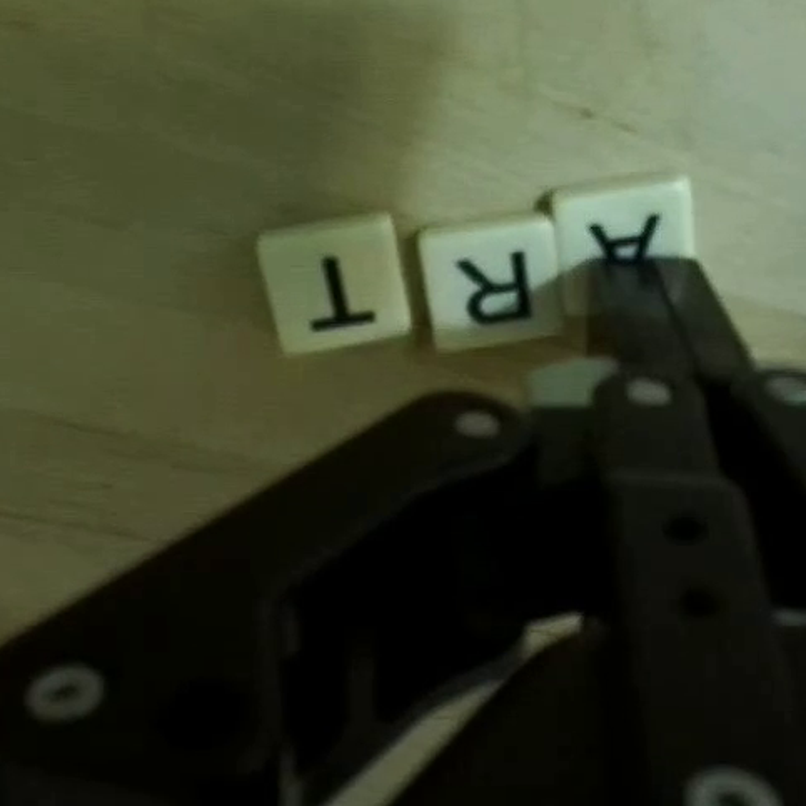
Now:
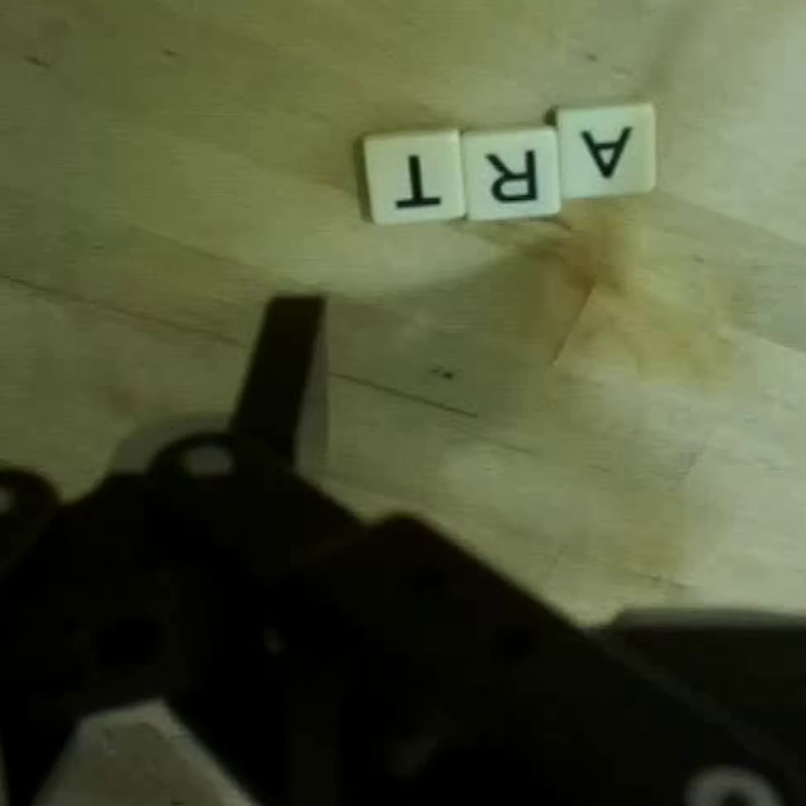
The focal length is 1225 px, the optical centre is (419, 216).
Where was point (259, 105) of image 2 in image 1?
[121, 222]
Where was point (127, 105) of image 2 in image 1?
out of view
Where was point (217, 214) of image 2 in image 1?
[84, 373]
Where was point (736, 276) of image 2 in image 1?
out of view
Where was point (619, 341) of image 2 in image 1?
hidden
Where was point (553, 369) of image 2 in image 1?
hidden
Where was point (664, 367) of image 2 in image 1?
hidden
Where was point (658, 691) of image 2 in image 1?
on the gripper
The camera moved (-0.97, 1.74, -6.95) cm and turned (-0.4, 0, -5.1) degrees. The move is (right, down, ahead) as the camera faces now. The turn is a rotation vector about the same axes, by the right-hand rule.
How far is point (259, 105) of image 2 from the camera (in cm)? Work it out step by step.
In image 1: (121, 222)
Lens distortion: small
Corrected for the turn = (121, 222) rotated by (0.4, 0, 5.1) degrees = (122, 187)
Disparity in x = 122 - 259 = -137 px
Pixels from centre = 122 - 419 = -297 px
Depth = (focal length × move right - pixels from centre × move ahead) / disparity = (1225 × (-0.97) - (-297) × (-6.95)) / (-137) = (-1188.25 - 2064.15) / (-137) = -3252.4 / (-137) = 23.7 cm
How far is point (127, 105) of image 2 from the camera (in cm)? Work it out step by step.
In image 1: out of view, so can't triangulate
Depth by eye ≈ 23.5 cm
